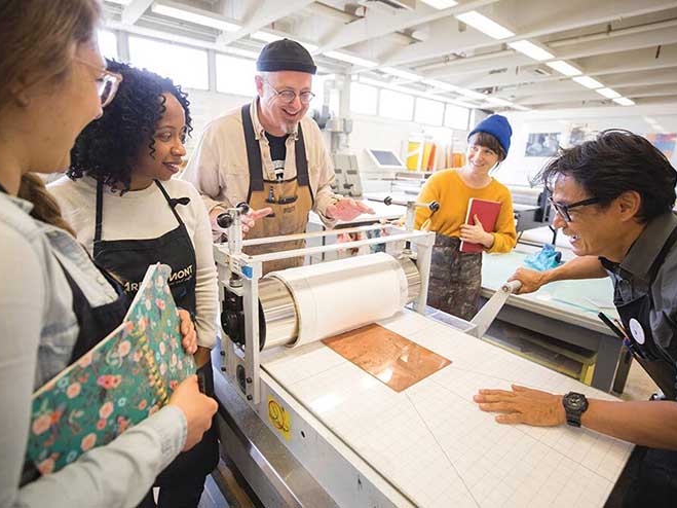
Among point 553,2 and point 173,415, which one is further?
point 553,2

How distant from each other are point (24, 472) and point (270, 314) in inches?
24.4

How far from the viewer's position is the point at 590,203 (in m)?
0.97

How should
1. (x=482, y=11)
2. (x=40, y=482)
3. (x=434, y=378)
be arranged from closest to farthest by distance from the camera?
(x=40, y=482), (x=434, y=378), (x=482, y=11)

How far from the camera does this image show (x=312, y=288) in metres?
1.10

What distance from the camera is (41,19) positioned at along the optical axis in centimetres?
39

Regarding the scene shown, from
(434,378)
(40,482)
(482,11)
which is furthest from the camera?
(482,11)

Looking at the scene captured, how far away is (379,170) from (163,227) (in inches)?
222

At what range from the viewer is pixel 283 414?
91 cm

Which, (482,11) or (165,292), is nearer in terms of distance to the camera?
(165,292)

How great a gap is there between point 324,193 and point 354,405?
1.16 meters

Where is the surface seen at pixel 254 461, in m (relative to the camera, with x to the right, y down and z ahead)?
(-0.22, 0.54, 0.94)

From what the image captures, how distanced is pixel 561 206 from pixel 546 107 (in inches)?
332

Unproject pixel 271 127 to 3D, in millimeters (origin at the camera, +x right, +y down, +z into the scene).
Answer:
(-296, -561, 1602)

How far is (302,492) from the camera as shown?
0.81 meters

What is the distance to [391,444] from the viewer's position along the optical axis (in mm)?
772

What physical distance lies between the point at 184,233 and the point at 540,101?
795cm

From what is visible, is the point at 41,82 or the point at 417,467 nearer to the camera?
the point at 41,82

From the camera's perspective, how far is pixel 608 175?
94 centimetres

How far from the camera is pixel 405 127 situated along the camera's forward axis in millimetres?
6764

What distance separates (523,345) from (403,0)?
2.73 meters

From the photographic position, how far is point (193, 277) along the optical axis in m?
1.09

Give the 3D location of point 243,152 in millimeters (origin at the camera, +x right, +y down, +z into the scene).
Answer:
(-409, -437, 1565)
